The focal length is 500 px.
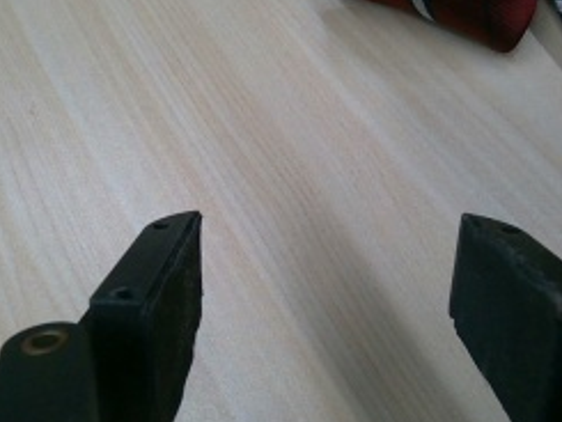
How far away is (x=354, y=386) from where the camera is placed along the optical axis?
14.2cm

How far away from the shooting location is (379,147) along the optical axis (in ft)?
0.51

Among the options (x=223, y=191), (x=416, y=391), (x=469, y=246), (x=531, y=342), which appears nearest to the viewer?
(x=531, y=342)

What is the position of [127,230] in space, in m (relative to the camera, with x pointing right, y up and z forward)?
(-0.051, -0.006, 0.164)

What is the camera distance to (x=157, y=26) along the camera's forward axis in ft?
0.59

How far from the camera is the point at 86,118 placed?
0.18 meters

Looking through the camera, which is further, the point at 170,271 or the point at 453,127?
the point at 453,127

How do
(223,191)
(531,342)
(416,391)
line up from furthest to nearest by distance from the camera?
(223,191) > (416,391) > (531,342)

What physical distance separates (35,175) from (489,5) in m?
0.16

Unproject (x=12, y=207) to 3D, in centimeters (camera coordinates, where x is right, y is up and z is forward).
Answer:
(-9.4, 0.1, 17.3)

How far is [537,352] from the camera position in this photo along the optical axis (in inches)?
2.79

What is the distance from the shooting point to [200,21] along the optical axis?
0.18 metres

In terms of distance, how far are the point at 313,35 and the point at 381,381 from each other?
113 mm

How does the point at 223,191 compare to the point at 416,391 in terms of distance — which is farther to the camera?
the point at 223,191

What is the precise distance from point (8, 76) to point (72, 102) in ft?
0.10

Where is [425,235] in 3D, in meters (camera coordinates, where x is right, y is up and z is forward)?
(0.043, -0.007, 0.148)

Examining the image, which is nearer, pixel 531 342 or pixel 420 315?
pixel 531 342

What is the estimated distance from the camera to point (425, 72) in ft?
0.53

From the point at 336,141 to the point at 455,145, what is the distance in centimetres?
3.7

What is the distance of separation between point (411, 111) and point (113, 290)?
0.12 meters

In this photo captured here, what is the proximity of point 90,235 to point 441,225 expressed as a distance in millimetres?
112

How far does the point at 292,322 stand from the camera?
14.9 cm

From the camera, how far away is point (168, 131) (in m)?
0.17
